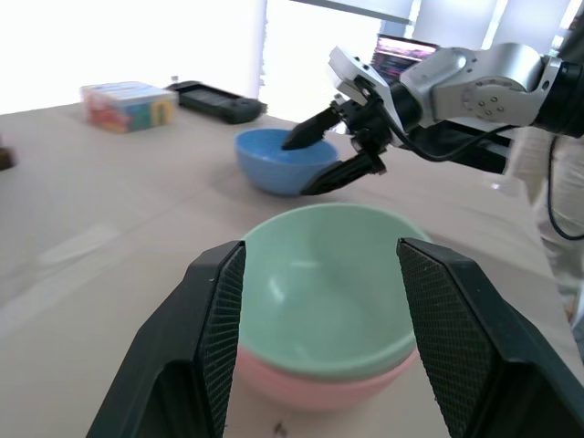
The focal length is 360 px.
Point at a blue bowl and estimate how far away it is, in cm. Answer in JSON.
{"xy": [297, 171], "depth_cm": 40.1}
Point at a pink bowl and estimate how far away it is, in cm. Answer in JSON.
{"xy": [305, 394], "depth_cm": 17.7}
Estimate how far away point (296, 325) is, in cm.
24.4
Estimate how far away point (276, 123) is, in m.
0.732
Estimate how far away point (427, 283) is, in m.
0.083
